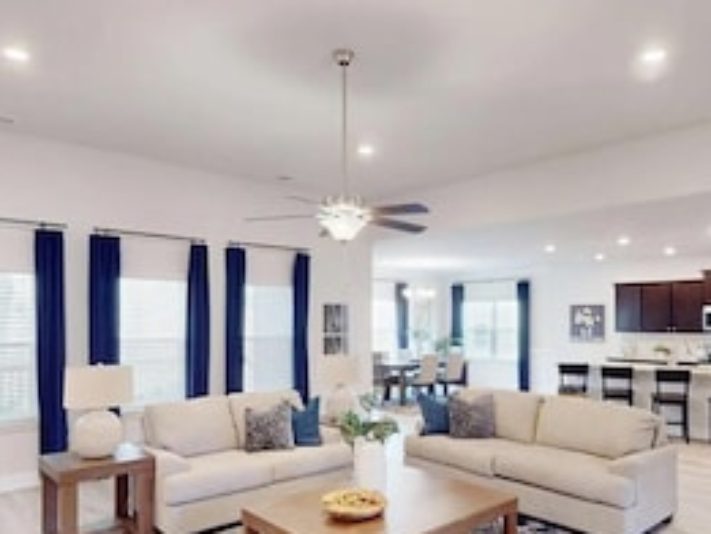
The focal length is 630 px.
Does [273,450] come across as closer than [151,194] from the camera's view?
Yes

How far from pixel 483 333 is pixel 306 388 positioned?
718cm

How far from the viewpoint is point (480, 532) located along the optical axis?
410 cm

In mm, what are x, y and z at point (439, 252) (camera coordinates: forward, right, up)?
(9789, 1365, 198)

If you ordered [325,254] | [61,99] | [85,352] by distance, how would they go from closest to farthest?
[61,99], [85,352], [325,254]

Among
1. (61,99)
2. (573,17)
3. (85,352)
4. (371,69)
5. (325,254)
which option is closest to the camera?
(573,17)

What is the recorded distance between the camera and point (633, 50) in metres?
3.68

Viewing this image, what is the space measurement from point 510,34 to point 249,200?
416 centimetres

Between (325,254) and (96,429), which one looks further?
(325,254)

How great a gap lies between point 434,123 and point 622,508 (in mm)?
3141

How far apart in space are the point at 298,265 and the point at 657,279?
20.9 ft

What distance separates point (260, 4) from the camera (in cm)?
336

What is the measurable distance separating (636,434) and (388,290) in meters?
10.1

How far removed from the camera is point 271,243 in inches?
287

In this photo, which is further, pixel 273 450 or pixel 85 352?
pixel 85 352

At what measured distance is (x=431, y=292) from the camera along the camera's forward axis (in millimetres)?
14715

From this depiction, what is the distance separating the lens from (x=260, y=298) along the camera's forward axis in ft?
23.8

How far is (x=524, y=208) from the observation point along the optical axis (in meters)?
6.30

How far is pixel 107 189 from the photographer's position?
6222 mm

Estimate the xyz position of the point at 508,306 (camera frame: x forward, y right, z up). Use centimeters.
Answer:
(1325, 332, -88)

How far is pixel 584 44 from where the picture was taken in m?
3.64

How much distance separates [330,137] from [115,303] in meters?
2.51

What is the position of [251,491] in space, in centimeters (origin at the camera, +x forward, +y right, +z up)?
(441, -70, -159)
